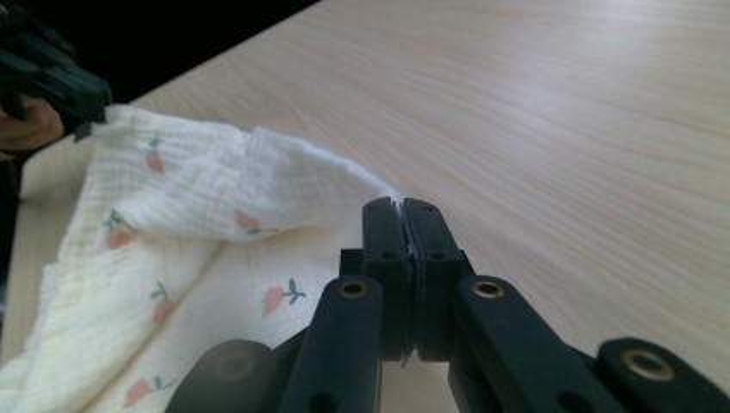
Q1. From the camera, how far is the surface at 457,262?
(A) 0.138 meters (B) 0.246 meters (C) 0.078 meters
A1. (C) 0.078 meters

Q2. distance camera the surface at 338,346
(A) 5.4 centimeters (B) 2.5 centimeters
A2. (A) 5.4 centimeters

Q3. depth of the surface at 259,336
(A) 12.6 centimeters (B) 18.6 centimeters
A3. (B) 18.6 centimeters

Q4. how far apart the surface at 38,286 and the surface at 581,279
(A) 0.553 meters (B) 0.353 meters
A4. (B) 0.353 meters

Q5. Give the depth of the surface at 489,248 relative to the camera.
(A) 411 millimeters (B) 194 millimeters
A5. (B) 194 millimeters

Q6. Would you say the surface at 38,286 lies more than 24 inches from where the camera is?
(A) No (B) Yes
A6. (A) No

